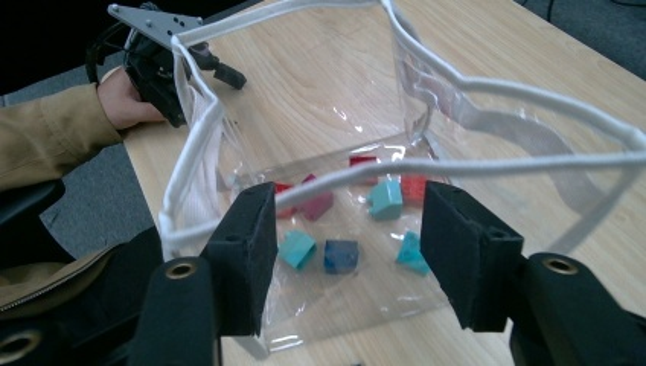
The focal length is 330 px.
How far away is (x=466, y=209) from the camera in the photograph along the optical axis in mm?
83

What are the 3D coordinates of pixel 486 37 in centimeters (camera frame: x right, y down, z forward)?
(23.6, -20.9, 47.1)

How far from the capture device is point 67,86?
4.736 ft

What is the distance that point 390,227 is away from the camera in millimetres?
350

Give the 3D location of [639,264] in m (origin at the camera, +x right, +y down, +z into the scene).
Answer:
(0.300, 0.077, 0.312)

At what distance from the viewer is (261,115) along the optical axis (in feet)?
1.439

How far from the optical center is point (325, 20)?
1.703ft

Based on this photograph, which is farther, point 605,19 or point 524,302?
point 605,19

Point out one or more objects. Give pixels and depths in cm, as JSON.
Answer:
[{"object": "bag wall", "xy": [320, 92], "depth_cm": 44.9}, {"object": "bricks", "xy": [386, 200], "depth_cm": 33.2}]

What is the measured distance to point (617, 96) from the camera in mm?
404

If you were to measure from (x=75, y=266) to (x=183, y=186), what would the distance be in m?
0.344

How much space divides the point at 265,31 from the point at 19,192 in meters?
0.396

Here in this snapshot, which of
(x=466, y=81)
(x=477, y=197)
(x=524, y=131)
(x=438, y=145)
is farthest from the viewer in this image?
(x=438, y=145)

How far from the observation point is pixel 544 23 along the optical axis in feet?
1.557

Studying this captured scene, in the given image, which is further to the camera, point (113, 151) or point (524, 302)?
point (113, 151)

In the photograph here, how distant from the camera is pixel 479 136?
39.5cm

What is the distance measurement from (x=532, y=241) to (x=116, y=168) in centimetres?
131.0

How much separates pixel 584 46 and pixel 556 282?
538 mm
